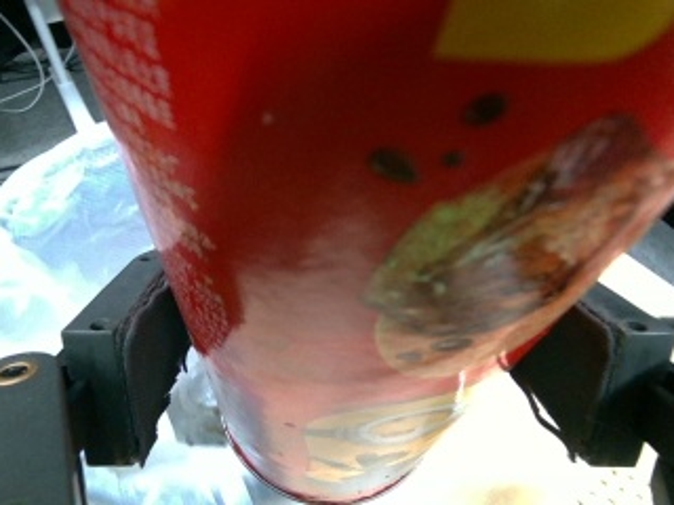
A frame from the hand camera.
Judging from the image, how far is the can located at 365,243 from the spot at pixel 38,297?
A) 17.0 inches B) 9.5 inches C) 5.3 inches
B
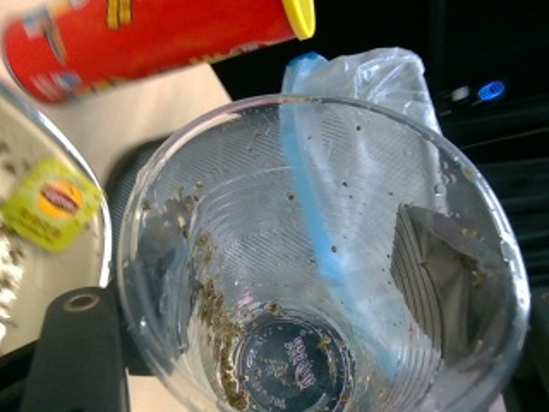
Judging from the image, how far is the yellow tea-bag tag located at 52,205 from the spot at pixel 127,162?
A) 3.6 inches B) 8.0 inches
B
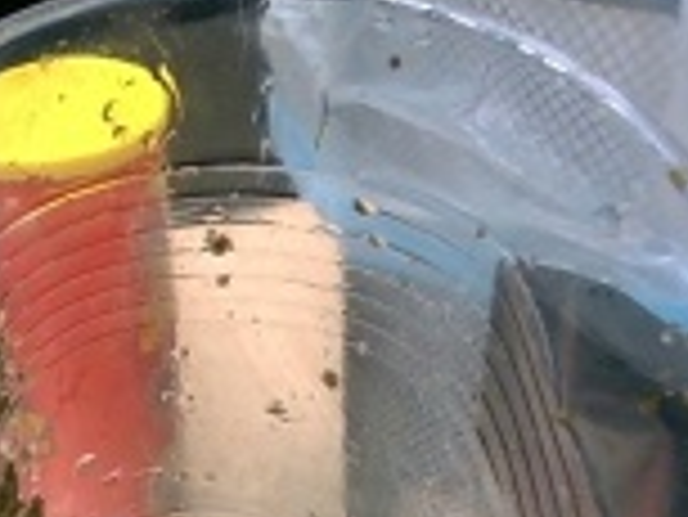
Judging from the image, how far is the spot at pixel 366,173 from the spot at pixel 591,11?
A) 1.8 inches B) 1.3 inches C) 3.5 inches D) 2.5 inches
C
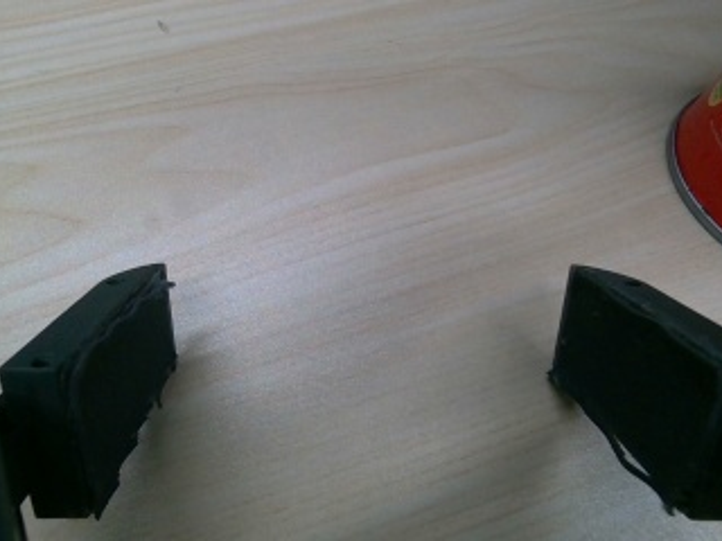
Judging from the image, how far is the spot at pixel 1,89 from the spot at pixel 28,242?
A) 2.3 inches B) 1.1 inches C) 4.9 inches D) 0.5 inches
A
